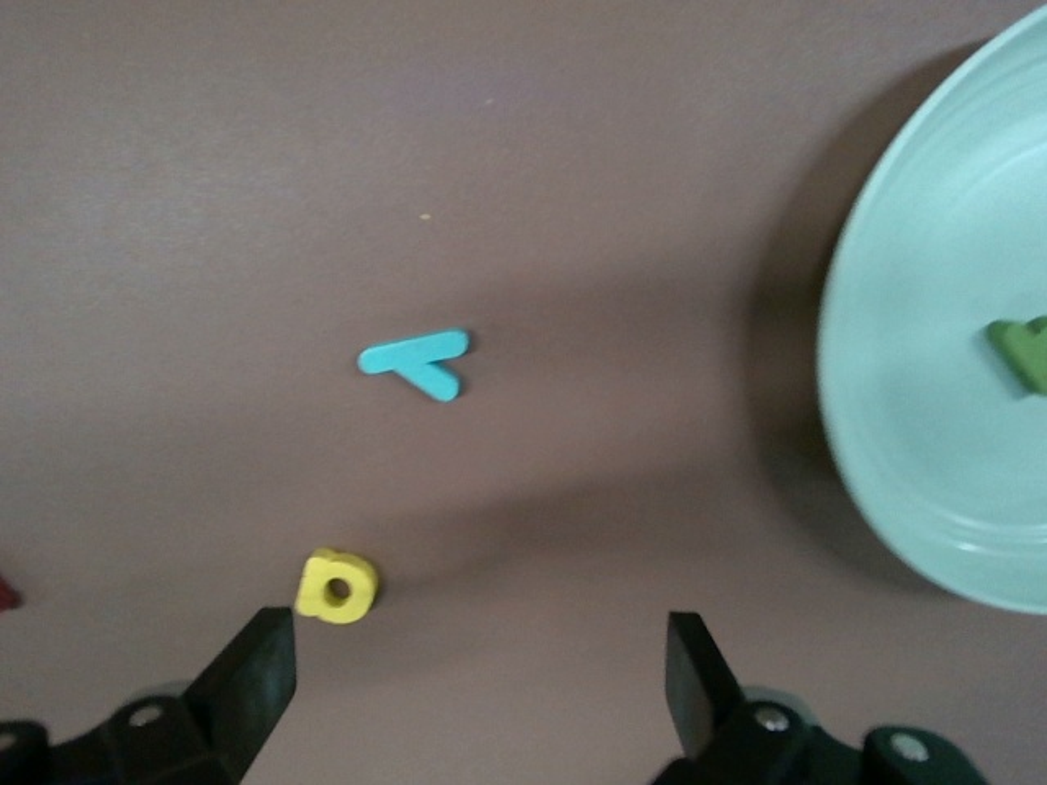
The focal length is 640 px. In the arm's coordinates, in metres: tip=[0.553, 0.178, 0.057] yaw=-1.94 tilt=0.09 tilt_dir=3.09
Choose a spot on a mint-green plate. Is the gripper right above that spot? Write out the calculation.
Mint-green plate: pixel (936, 429)
Where the gripper would land: (490, 526)
Error right in the image ≈ 0.156 m
Error up in the image ≈ 0.035 m
Image right, in the arm's axes = (cos(yaw), sin(yaw)) = (cos(-1.94), sin(-1.94)) = (-0.361, -0.933)
Image up, in the arm's axes = (-sin(yaw), cos(yaw)) = (0.933, -0.361)
Move = error right * image right + error up * image up = 0.156 * (-0.361, -0.933) + 0.035 * (0.933, -0.361) = (-0.024, -0.158) m
Goal = tip + move = (0.553, 0.178) + (-0.024, -0.158) = (0.529, 0.020) m
Distance to move = sqrt((-0.024)^2 + (-0.158)^2) = 0.160 m
Lined up (within 0.02 m)? 0.160 >= 0.02, so no
